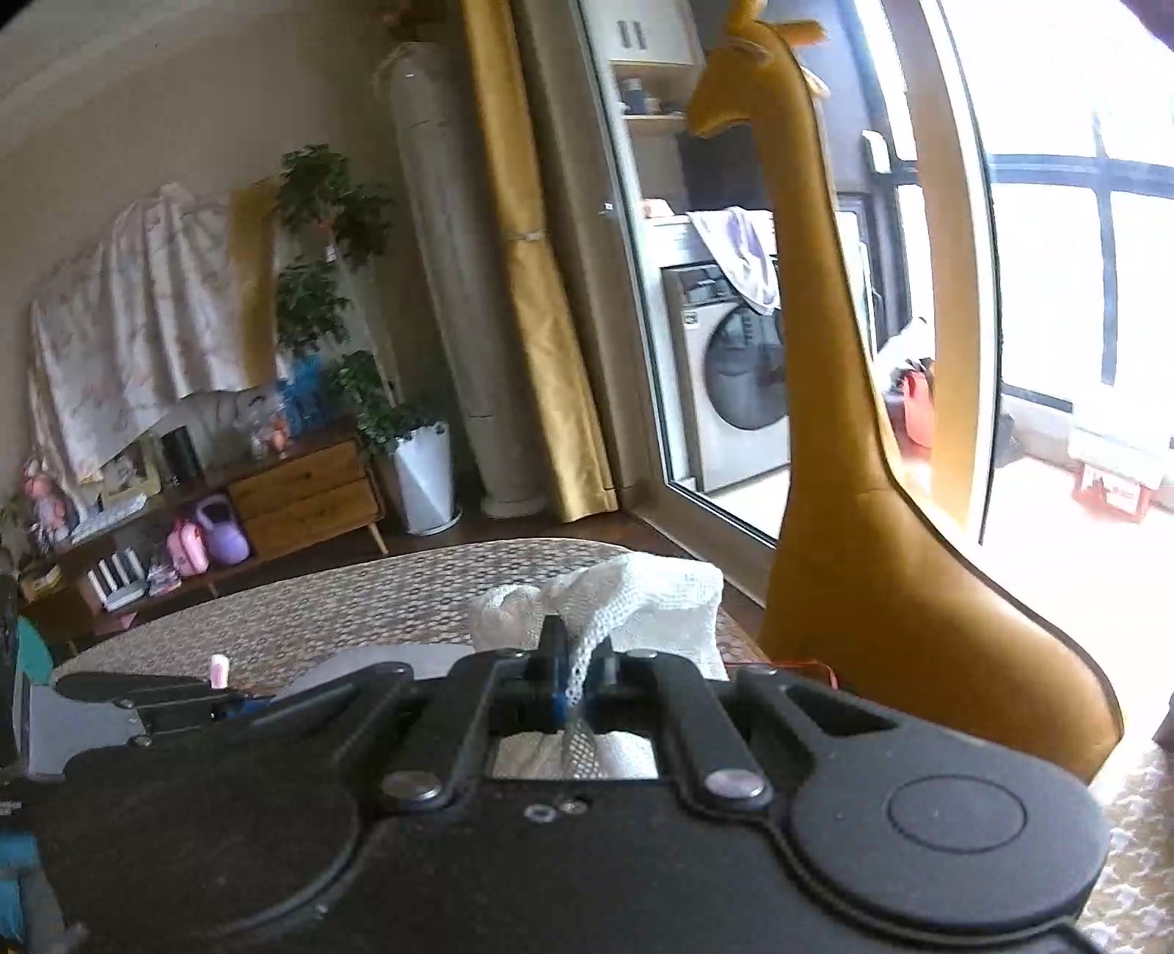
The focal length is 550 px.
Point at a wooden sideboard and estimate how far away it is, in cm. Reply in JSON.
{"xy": [312, 494], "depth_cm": 171.8}
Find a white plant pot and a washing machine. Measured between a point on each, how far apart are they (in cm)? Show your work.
White plant pot: pixel (417, 475), depth ≈ 185.0 cm
Washing machine: pixel (731, 362), depth ≈ 177.0 cm
Offset in the image plane ≈ 114.5 cm
Depth offset = 185.0 - 177.0 = 8.0 cm
Straight-line distance = √(offset in the image plane² + depth offset²) = √(114.5² + 8.0²) = 114.8 cm
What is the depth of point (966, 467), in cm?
69.0
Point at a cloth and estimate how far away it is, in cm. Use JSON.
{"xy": [735, 243], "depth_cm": 164.6}
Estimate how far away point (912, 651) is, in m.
0.548
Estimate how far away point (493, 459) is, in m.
1.905
